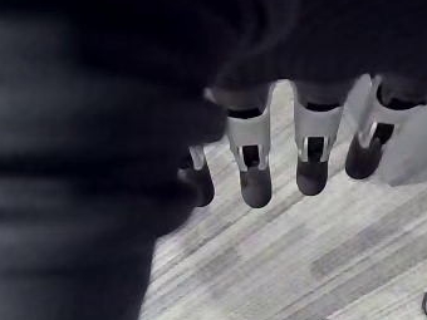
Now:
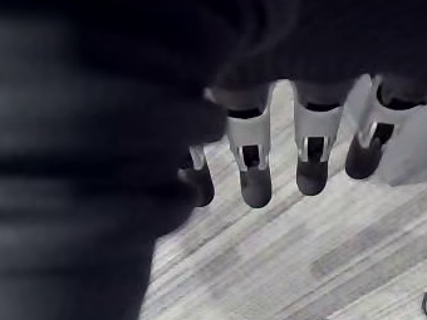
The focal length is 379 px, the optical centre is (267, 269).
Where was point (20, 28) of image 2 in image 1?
on the gripper
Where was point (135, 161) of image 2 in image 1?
on the gripper
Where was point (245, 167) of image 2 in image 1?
on the gripper
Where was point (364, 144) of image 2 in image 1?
on the gripper
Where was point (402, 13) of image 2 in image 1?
on the gripper
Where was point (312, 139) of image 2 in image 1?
on the gripper
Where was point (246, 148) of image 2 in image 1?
on the gripper
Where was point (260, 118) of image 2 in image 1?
on the gripper
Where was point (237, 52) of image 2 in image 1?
on the gripper
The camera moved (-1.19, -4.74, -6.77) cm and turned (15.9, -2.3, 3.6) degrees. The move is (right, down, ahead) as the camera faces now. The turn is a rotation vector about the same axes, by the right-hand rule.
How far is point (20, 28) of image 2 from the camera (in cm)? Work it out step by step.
Same point in image 1: it moves with the camera, so can't triangulate
Depth ≈ 4.3 cm
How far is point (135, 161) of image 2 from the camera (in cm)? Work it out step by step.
Same point in image 1: it moves with the camera, so can't triangulate
Depth ≈ 5.7 cm
